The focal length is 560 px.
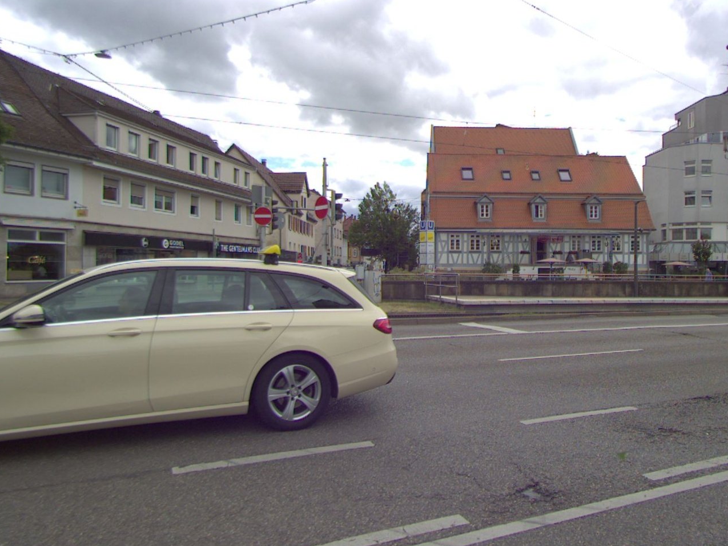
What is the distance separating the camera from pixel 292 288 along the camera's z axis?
6.16 meters

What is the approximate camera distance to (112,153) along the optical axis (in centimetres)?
3247

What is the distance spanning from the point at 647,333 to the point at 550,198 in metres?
36.6

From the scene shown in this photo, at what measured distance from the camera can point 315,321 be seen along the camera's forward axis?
5154 mm

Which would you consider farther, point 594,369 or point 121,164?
point 121,164

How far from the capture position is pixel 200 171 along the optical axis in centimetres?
4194

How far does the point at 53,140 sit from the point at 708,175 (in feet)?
174

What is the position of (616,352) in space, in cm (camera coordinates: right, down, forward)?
(418, 126, 892)

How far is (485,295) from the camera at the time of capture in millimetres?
19806

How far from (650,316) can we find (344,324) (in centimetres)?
1265

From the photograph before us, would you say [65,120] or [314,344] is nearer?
[314,344]

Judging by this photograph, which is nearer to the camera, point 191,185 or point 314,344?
point 314,344

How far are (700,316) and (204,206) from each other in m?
34.4

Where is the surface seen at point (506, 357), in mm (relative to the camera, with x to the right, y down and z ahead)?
(2200, 1253, 8491)

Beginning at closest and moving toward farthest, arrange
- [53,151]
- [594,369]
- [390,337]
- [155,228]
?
[390,337]
[594,369]
[53,151]
[155,228]

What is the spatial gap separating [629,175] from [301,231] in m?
37.0

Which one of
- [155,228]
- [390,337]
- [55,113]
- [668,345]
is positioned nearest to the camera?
[390,337]

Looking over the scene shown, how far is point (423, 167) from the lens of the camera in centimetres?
5218

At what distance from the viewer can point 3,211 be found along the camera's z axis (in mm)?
27742

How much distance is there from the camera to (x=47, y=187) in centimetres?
2946

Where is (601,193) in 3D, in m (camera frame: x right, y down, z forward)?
(20.22, -6.47, 45.73)

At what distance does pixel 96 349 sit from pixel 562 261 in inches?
1645

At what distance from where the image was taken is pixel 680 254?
51.2 m
